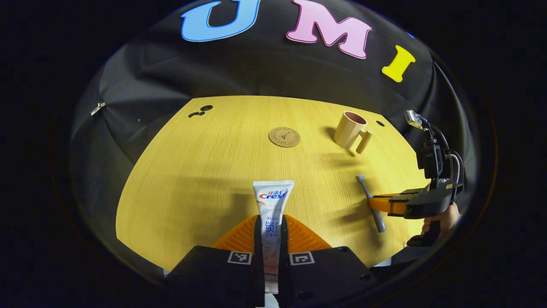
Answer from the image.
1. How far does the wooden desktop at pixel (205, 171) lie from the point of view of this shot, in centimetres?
roughly 27.7 cm
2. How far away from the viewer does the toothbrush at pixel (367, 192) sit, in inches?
roughly 10.8 in
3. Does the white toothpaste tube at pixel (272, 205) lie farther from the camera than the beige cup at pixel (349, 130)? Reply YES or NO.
NO
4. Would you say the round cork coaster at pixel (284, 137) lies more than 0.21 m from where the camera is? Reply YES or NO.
YES
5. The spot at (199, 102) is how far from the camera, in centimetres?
roughly 50.2 cm
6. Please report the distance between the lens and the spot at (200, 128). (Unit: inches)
roughly 15.0 in
